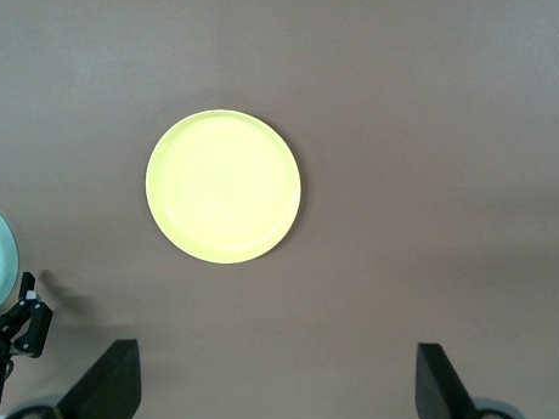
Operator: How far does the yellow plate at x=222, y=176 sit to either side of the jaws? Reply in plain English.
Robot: The side offset from the fingertips to the yellow plate at x=222, y=176 works out to 9.4 cm left.
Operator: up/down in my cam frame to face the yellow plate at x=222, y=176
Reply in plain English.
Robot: For the jaws to point directly at the yellow plate at x=222, y=176, the camera frame direction is up.
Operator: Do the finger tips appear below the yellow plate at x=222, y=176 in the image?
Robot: Yes.
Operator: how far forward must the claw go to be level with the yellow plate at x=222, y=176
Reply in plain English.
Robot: The approach-axis offset between the TCP and the yellow plate at x=222, y=176 is 40.3 cm.
